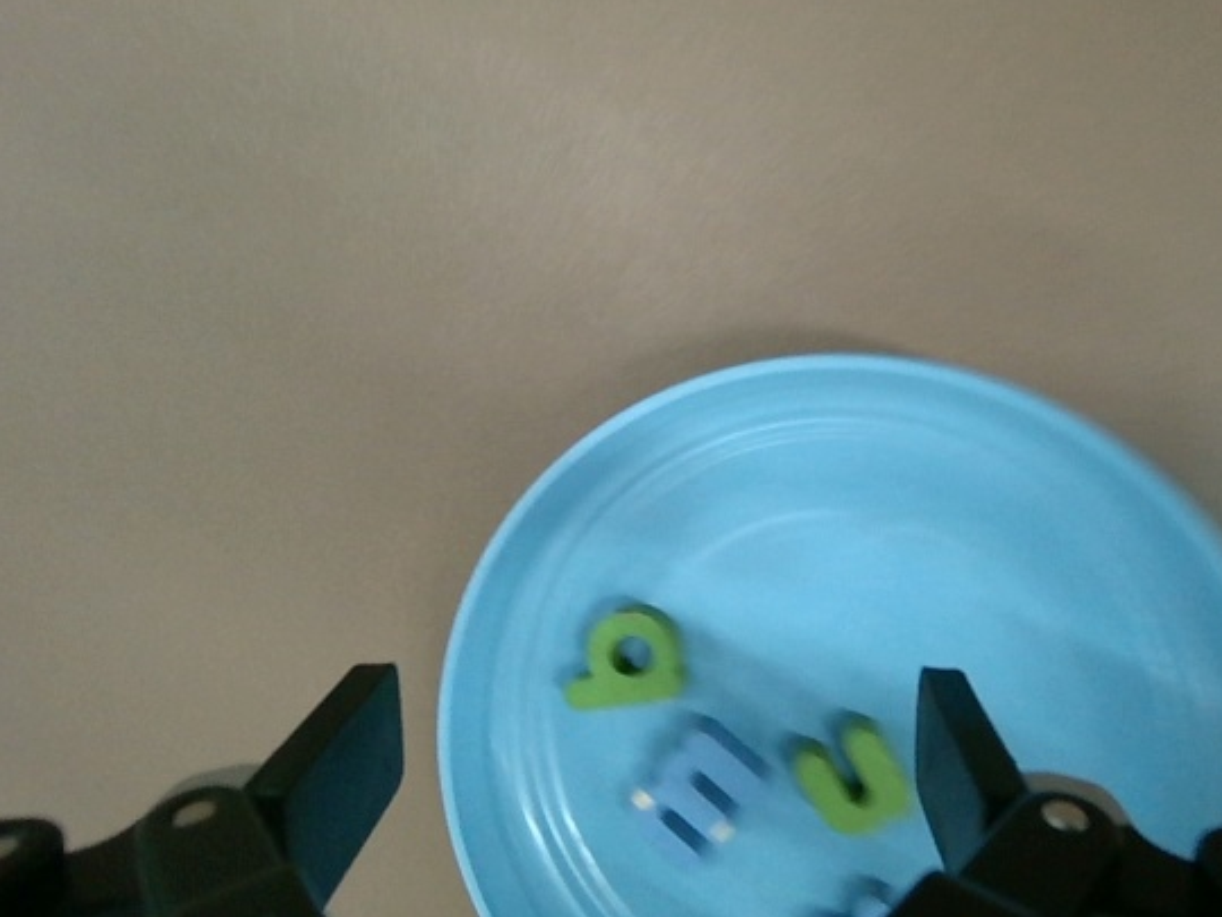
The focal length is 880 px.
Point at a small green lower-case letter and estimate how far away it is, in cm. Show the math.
Pixel: (632, 648)
Opposite edges: (586, 662), (680, 649)
Apparent size = √((680 - 586)² + (662 - 649)²) = 95 px
Real size ≈ 2.5 cm
Distance = focal length × real size / apparent size = 880 × 2.5 / 95 = 23.2 cm
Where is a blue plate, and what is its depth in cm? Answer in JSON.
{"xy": [845, 524], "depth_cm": 21.9}
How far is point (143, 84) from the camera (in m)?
0.254
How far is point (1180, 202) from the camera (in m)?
0.208
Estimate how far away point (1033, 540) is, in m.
0.208
